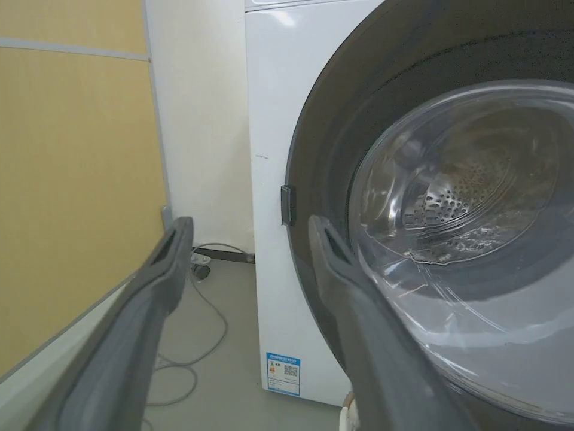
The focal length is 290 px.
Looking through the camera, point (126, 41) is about 82.3 cm away.
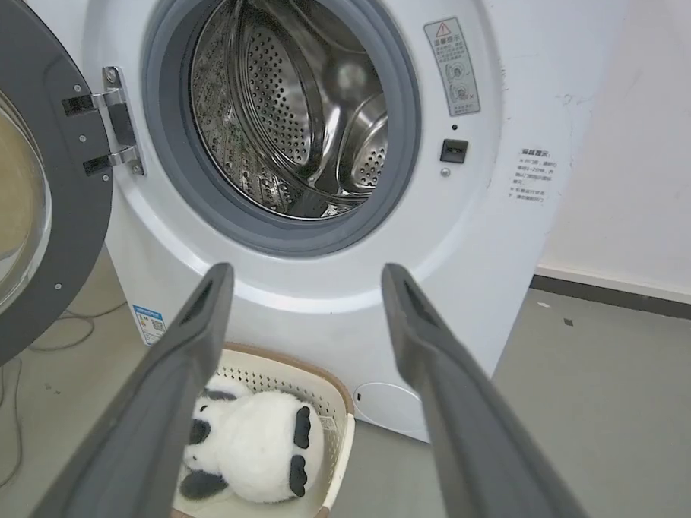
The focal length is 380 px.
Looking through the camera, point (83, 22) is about 37.6 cm away.
